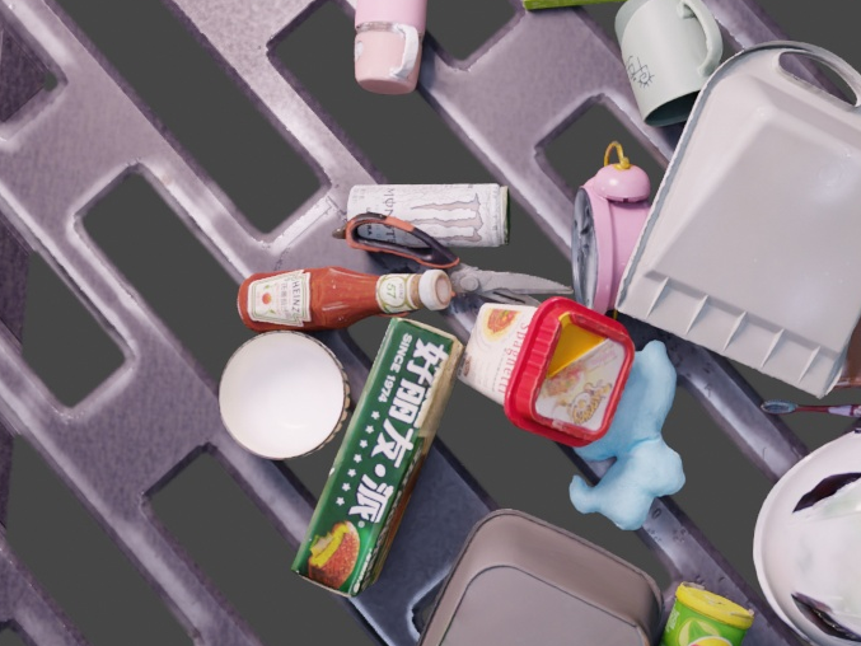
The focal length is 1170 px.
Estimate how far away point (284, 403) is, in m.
1.04
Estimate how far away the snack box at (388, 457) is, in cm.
104.1
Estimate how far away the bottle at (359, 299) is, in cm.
104.3
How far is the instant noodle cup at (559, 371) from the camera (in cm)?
102.6
